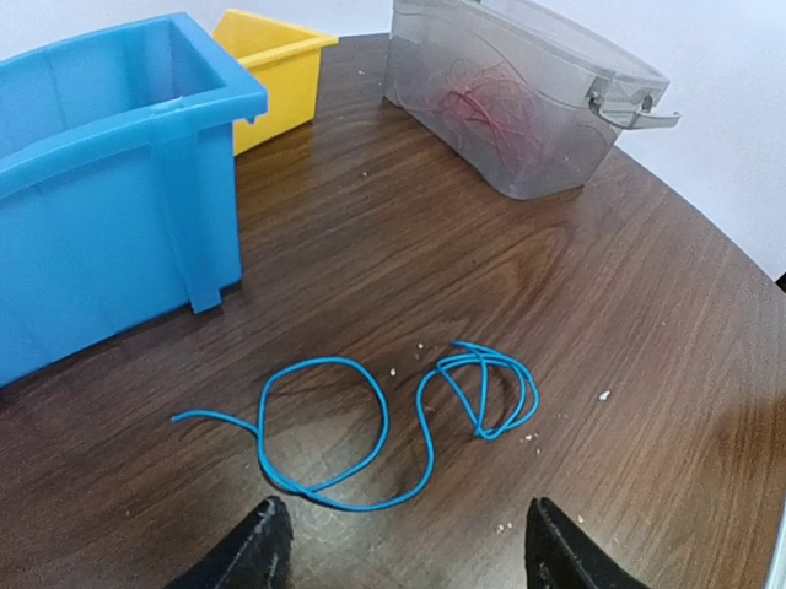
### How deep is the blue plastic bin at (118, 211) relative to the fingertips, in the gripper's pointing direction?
about 7 cm

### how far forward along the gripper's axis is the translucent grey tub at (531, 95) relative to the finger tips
about 22 cm

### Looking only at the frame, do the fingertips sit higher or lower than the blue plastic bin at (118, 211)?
lower

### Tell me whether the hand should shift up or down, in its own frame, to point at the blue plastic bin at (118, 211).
up

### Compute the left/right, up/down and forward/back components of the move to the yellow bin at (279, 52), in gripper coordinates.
left 9 cm, up 15 cm, forward 23 cm

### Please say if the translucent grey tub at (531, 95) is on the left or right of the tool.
right

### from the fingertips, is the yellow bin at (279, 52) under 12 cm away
no

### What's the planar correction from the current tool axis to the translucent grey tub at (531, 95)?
right 8 cm, up 12 cm

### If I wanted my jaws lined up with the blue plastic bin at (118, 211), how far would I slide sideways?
left 11 cm

